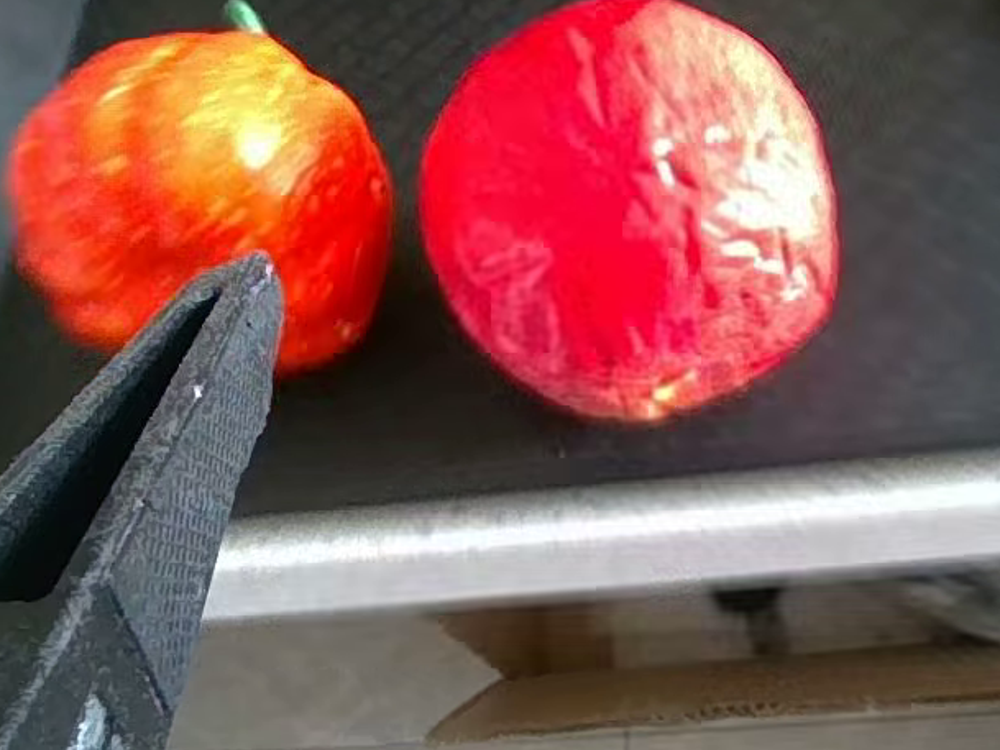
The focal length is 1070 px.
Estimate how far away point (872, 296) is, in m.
0.24
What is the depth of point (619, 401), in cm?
19.4
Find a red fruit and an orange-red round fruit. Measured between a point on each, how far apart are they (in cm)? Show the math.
Red fruit: pixel (629, 201), depth ≈ 18.0 cm
Orange-red round fruit: pixel (197, 160), depth ≈ 20.4 cm
Difference across the image ≈ 8.3 cm
Depth difference = 20.4 − 18.0 = 2.4 cm
Straight-line distance = √(difference across the image² + depth difference²) = √(8.3² + 2.4²) = 8.6 cm
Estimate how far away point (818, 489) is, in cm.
21.9
